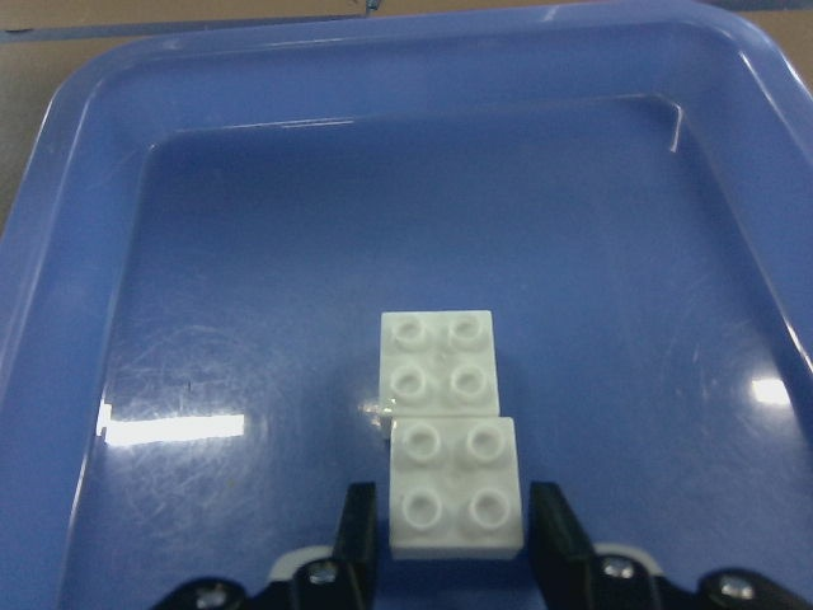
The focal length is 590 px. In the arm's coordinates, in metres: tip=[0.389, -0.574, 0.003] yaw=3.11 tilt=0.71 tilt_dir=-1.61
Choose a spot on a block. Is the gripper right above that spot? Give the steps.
Block: pixel (455, 505)
Spot straight below the gripper: (452, 517)
Gap right in the image: about -0.001 m
Gap up in the image: about -0.002 m
Image right, in the arm's axes = (cos(yaw), sin(yaw)) = (cos(3.11), sin(3.11)) = (-1.000, 0.032)
Image up, in the arm's axes = (-sin(yaw), cos(yaw)) = (-0.032, -1.000)
Move = gap right * image right + gap up * image up = -0.001 * (-1.000, 0.032) + (-0.002) * (-0.032, -1.000) = (0.001, 0.002) m
Goal = tip + move = (0.389, -0.574) + (0.001, 0.002) = (0.390, -0.572) m
Distance to move = sqrt(0.001^2 + 0.002^2) = 0.002 m
Lined up (within 0.02 m)? 0.002 < 0.02, so yes
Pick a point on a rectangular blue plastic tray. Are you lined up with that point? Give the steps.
Rectangular blue plastic tray: pixel (588, 174)
Spot straight below the gripper: (452, 517)
Gap right in the image: about 0.059 m
Gap up in the image: about 0.124 m
Image right, in the arm's axes = (cos(yaw), sin(yaw)) = (cos(3.11), sin(3.11)) = (-1.000, 0.032)
Image up, in the arm's axes = (-sin(yaw), cos(yaw)) = (-0.032, -1.000)
Move = gap right * image right + gap up * image up = 0.059 * (-1.000, 0.032) + 0.124 * (-0.032, -1.000) = (-0.063, -0.122) m
Goal = tip + move = (0.389, -0.574) + (-0.063, -0.122) = (0.326, -0.696) m
Distance to move = sqrt((-0.063)^2 + (-0.122)^2) = 0.137 m
Lined up (within 0.02 m)? 0.137 >= 0.02, so no
